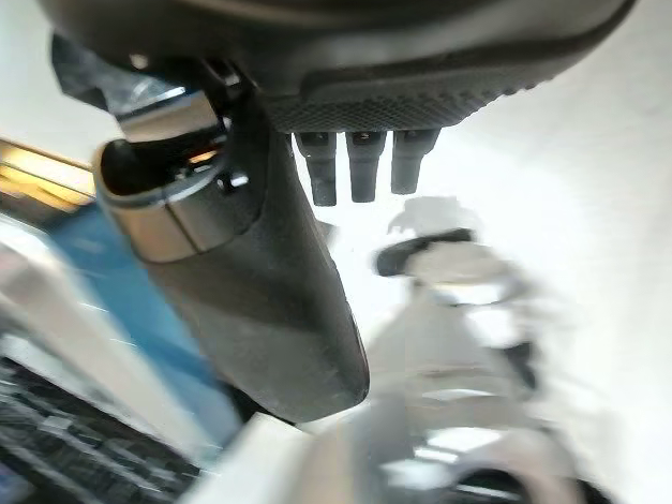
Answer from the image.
Let me check the distance from the point at column 177, row 391 to the point at column 324, row 119. In metres, please. Leave out the unit.
0.372
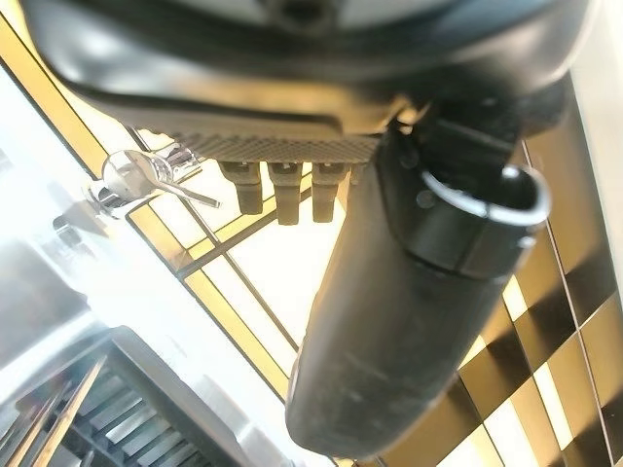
Let me check the distance from the point at column 417, row 201 to the point at column 296, row 431. In metres, please. Leave out the unit.
0.081
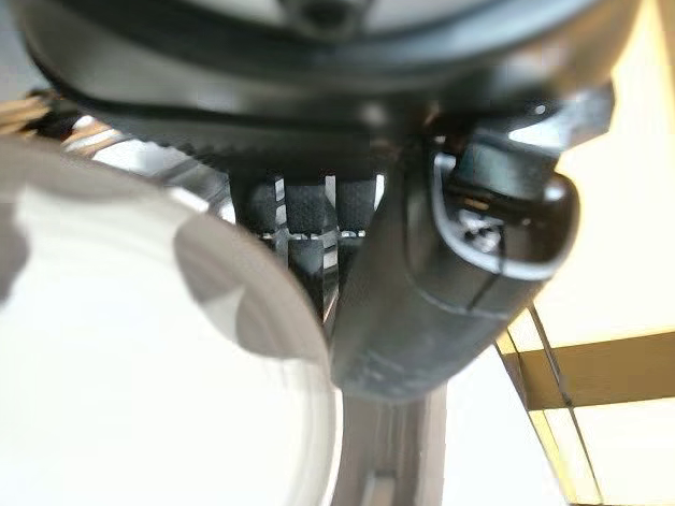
Let me check the distance from the point at column 233, row 280 to the point at column 416, row 387. In metres, please. Leave out the unit.
0.084
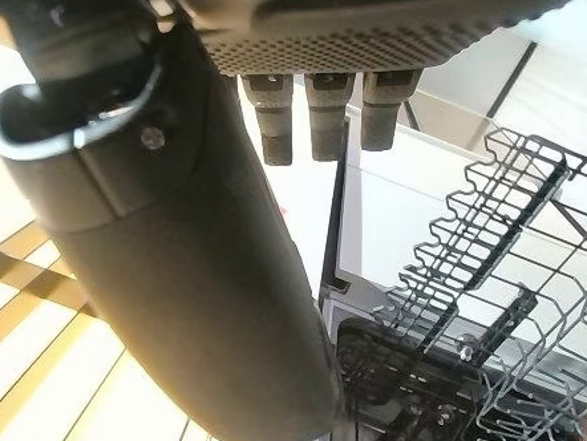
Let me check the distance from the point at column 264, row 302 to the point at column 239, row 381. In metres, please. Leave out the unit.
0.018
